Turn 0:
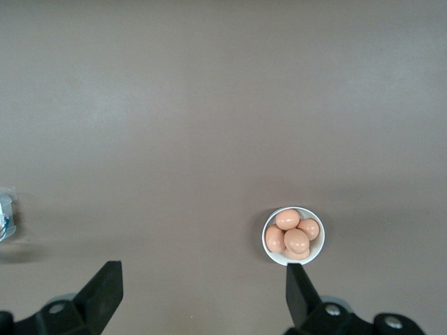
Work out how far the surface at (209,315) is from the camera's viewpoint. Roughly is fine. About 60 cm.
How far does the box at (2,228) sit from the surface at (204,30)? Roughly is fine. About 56 cm.
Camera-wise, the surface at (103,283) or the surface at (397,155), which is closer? The surface at (103,283).
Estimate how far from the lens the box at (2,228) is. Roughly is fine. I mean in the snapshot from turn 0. About 56 cm.
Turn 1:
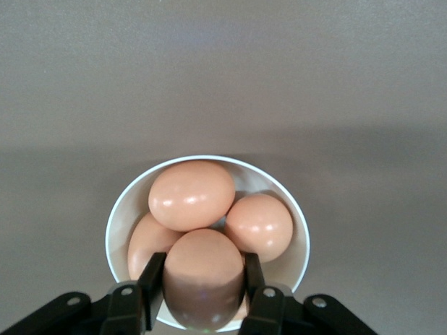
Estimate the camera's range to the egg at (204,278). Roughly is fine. About 14 cm.
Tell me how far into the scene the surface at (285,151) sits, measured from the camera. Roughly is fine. About 19 cm.
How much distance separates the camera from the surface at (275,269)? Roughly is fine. About 18 cm.
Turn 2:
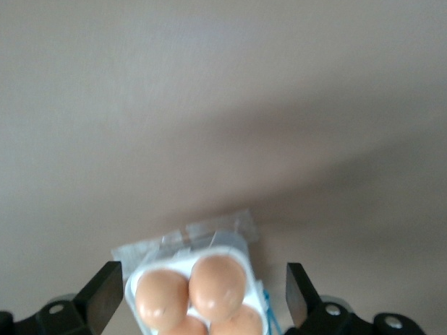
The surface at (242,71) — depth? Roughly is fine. About 21 cm.
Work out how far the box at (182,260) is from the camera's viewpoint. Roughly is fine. About 21 cm.
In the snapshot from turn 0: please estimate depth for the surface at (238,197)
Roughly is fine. About 57 cm.
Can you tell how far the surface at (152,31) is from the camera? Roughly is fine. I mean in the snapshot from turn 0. About 53 cm.
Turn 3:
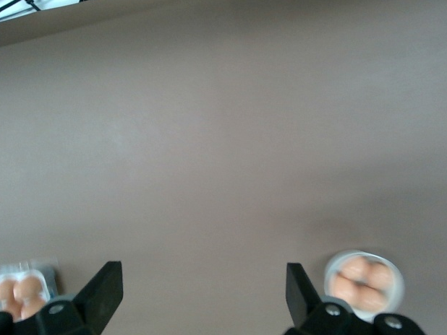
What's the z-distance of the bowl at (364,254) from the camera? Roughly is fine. About 48 cm.
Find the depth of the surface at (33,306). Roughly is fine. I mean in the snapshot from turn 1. About 23 cm.
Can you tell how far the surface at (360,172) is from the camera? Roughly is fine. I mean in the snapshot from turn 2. About 22 cm.
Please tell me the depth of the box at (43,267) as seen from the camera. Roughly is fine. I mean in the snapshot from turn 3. About 55 cm.
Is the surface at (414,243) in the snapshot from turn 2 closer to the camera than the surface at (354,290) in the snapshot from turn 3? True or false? True.
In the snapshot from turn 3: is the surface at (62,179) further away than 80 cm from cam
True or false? False.
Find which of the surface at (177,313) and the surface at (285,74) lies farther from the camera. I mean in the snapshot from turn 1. The surface at (285,74).
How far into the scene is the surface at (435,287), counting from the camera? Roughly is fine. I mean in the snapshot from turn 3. About 50 cm.
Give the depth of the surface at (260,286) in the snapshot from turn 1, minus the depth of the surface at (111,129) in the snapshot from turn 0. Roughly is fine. -44 cm.
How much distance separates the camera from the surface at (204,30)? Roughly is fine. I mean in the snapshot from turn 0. About 53 cm.
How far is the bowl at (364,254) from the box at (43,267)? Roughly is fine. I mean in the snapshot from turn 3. About 61 cm.
